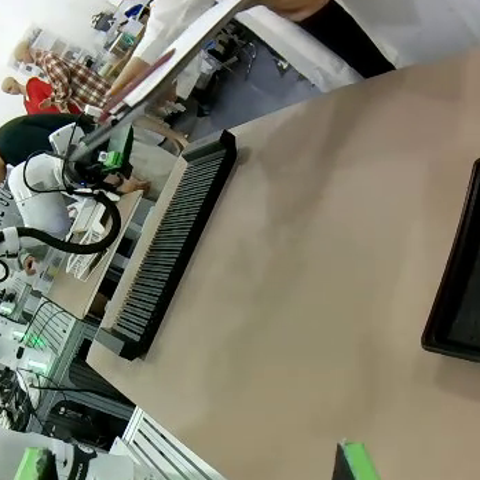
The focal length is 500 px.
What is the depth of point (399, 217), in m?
0.496
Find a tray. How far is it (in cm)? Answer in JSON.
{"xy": [453, 306], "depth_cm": 37.8}
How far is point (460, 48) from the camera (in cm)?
57.1
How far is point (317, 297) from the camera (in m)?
0.568
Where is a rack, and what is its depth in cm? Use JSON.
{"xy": [171, 242], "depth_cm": 97.2}
